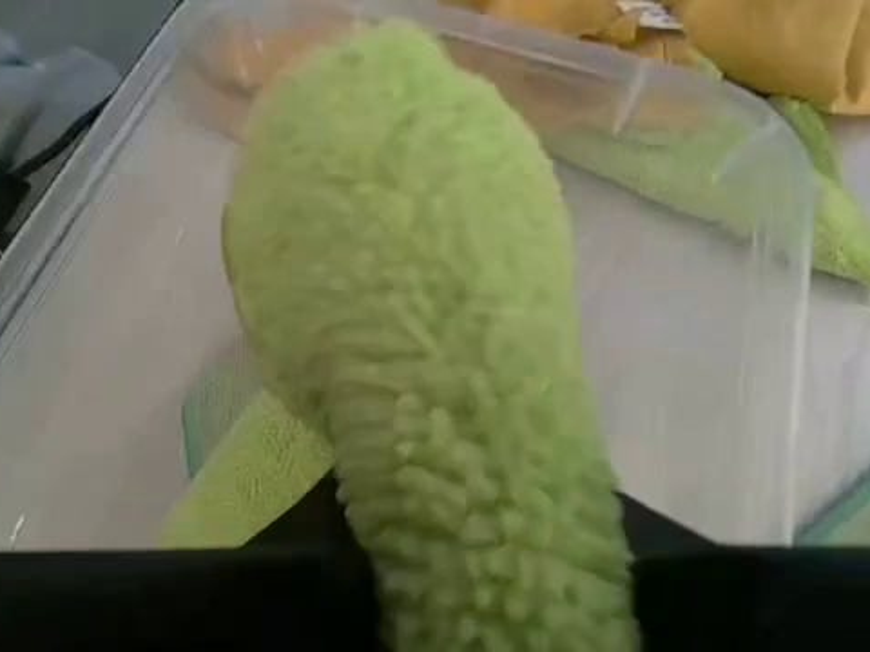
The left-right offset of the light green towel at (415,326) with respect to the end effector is 0.7 cm left.
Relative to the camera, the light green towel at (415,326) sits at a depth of 7.4 cm.
